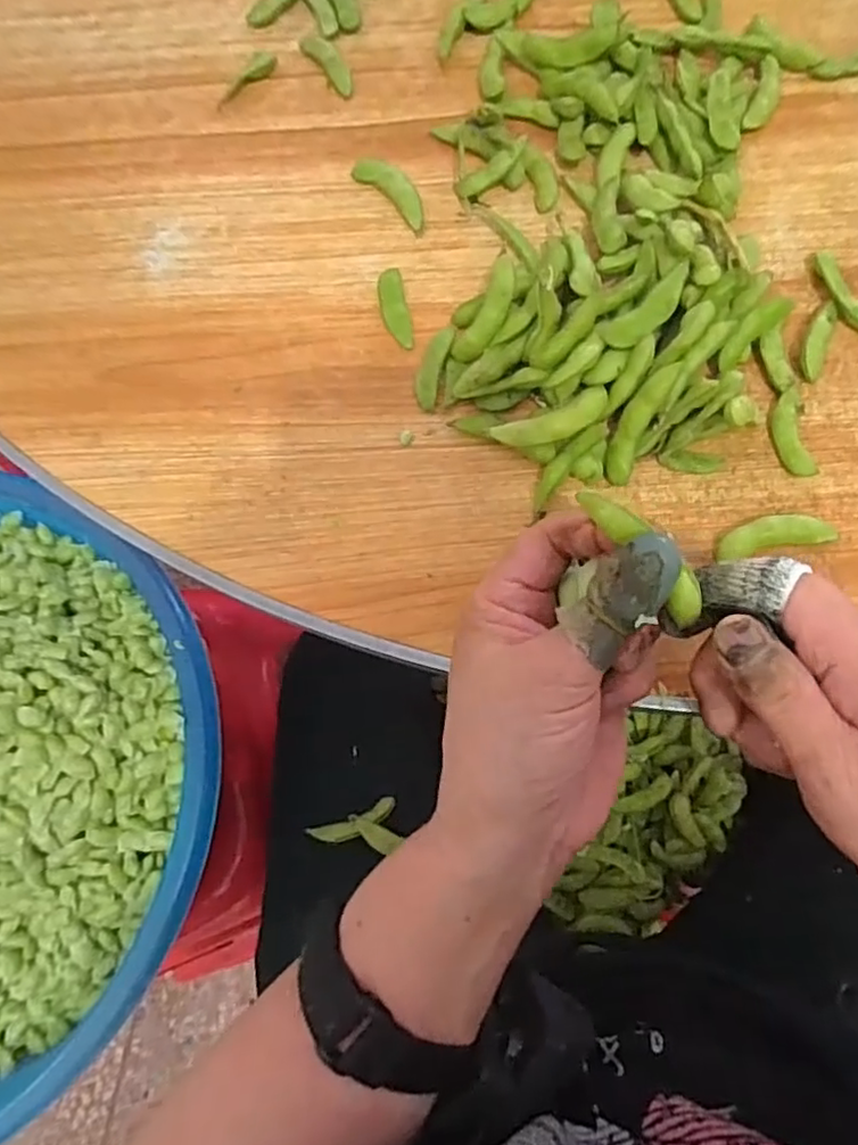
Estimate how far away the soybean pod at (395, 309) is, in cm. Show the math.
Edge pixels: (387, 269), (407, 350)
Actual size ~ 4.2 cm
Apparent size = sqrt((407 - 387)**2 + (350 - 269)**2) = 83 px
Focal length ~ 690 px
Depth = focal length * actual size / apparent size = 690 * 4.2 / 83 = 34.9 cm
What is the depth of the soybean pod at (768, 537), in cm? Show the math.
Edge pixels: (714, 550), (835, 529)
Actual size ~ 5.5 cm
Apparent size = sqrt((835 - 714)**2 + (550 - 529)**2) = 123 px
Depth = focal length * actual size / apparent size = 690 * 5.5 / 123 = 30.9 cm
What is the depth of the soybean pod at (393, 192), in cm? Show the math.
Edge pixels: (354, 164), (424, 226)
Actual size ~ 4.9 cm
Apparent size = sqrt((424 - 354)**2 + (226 - 164)**2) = 94 px
Depth = focal length * actual size / apparent size = 690 * 4.9 / 94 = 36.0 cm
